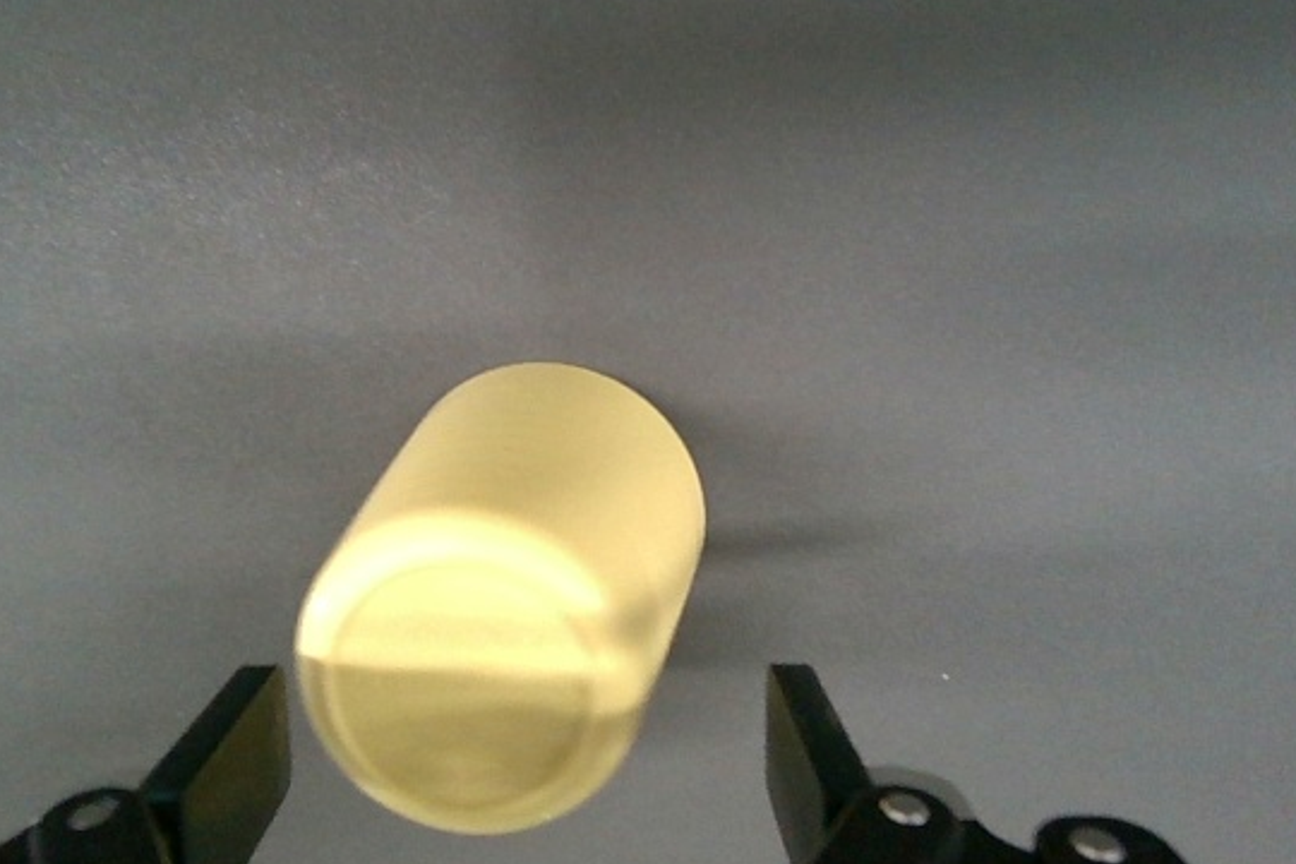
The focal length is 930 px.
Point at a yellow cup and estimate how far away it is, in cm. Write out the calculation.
Location: (490, 618)
Edges: (353, 519), (658, 672)
Span in pixels = √((658 − 353)² + (672 − 519)²) = 341 px
Actual span ≈ 5.6 cm
Depth = focal length × actual span ÷ span in pixels = 930 × 5.6 ÷ 341 = 15.3 cm
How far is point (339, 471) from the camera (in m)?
0.23
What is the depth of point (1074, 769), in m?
0.23
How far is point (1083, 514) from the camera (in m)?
0.22
